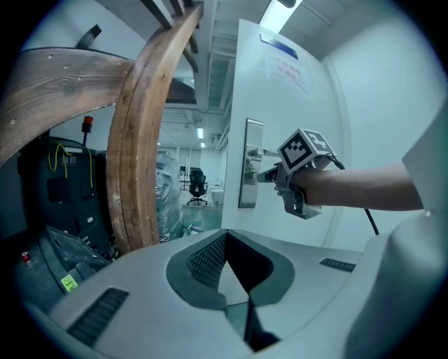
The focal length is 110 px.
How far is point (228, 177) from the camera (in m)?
0.361
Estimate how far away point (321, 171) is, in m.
0.157
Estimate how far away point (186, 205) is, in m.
2.598
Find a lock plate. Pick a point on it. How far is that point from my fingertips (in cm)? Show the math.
Where the fingertips would meet: at (232, 227), depth: about 11.0 cm
Lock plate: at (250, 163), depth: about 36.2 cm
Forward = object depth - fingertip depth = 36.2 - 11.0 = 25.2 cm
Right of the fingertips: about 8.0 cm
Down from the fingertips: about -10.9 cm
Straight-line distance = sqrt(forward^2 + right^2 + down^2) = sqrt(25.2^2 + 8.0^2 + (-10.9)^2) = 28.6 cm
